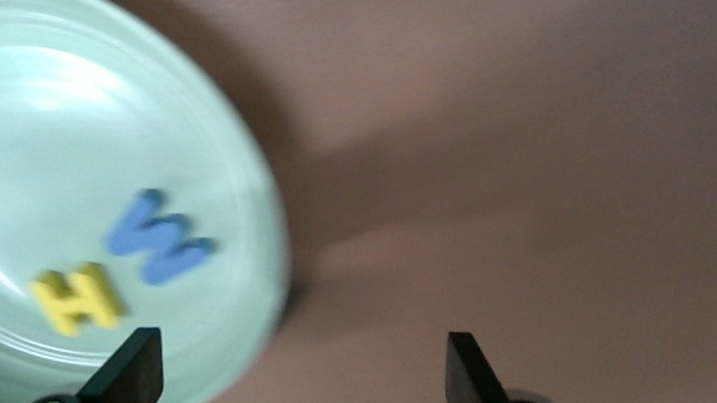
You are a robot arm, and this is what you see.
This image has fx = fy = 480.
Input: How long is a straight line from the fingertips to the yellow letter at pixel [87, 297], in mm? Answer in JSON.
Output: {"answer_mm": 109}
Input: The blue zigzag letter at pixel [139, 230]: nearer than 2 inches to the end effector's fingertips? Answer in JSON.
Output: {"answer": false}
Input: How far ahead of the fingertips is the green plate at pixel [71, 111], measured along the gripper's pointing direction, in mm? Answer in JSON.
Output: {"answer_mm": 29}
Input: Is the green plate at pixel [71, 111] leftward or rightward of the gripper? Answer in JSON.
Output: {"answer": "left"}
